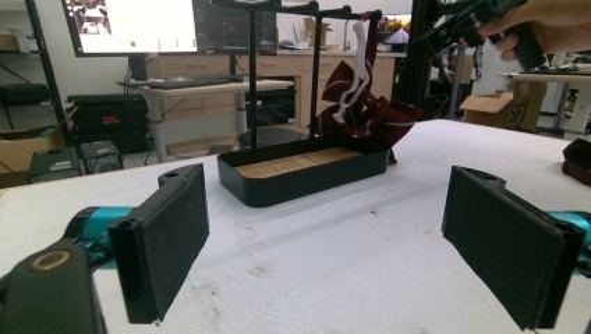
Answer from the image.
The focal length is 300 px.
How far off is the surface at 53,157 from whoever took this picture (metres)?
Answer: 1.34 meters
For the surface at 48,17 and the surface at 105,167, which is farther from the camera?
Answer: the surface at 48,17
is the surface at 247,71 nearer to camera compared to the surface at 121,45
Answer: no
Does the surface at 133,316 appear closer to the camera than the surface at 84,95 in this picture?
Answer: yes
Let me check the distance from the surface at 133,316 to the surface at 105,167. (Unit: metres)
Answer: 1.65 meters
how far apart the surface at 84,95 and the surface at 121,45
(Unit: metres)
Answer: 1.19 meters
